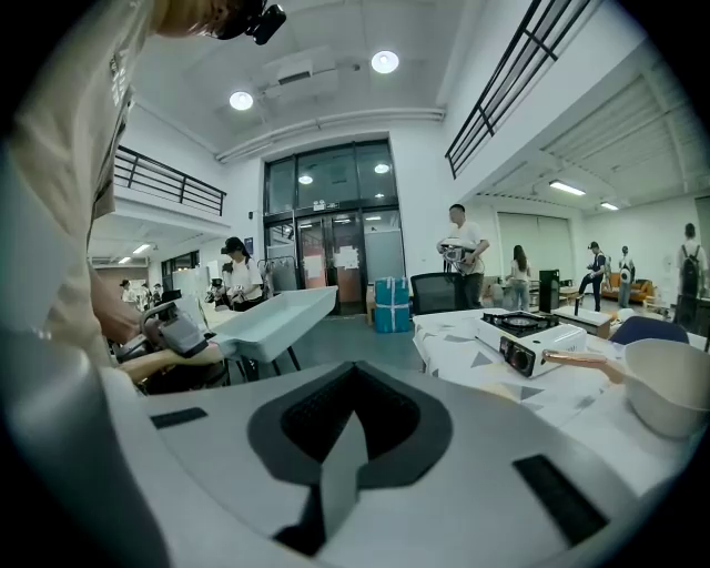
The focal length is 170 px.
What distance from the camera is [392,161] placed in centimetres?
364.8

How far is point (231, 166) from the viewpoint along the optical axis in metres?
3.773

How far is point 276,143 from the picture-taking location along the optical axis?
360.8 cm

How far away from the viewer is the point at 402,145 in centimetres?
332.7

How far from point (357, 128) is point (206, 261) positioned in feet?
18.414

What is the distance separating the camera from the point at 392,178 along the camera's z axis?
373.0 centimetres

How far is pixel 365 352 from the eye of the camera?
2.093 meters

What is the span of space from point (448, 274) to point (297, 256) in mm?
3405

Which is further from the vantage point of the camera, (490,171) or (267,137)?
(267,137)

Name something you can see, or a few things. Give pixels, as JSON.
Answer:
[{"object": "stove", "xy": [523, 333]}, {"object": "square pan", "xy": [277, 322]}]

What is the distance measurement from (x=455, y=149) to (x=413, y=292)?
144.45 inches

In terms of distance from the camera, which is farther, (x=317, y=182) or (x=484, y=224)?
(x=317, y=182)

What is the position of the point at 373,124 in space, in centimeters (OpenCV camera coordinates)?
(45.9, -388.9, 334.1)

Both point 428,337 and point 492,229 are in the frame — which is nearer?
point 428,337

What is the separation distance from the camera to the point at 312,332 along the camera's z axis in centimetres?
297.9

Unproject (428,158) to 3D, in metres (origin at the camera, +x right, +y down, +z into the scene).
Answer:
(1.736, -2.848, 3.271)

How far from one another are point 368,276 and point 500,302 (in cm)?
297.0

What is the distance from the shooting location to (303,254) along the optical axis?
3972 mm
